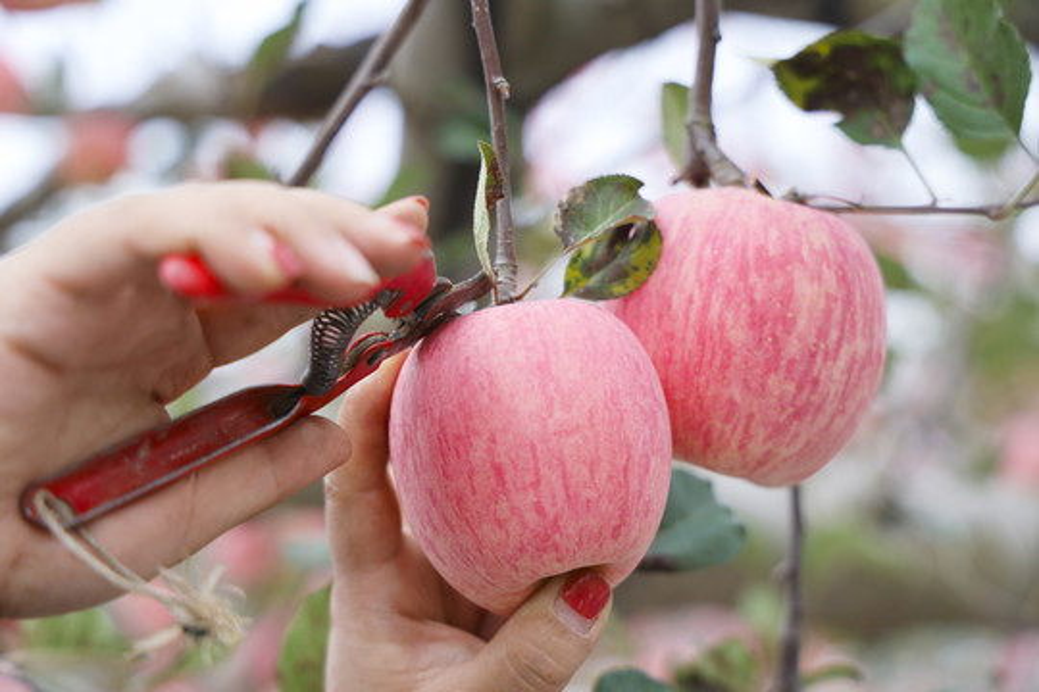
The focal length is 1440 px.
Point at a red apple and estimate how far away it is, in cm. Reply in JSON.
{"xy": [530, 446], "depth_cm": 41.3}
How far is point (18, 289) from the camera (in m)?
0.368
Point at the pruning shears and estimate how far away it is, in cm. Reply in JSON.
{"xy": [253, 402], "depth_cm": 42.5}
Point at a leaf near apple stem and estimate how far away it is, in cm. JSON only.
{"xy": [485, 204], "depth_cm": 44.2}
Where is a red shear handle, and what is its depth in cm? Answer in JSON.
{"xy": [166, 454], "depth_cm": 40.8}
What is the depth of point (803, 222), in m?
0.469
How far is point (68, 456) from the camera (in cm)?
40.6
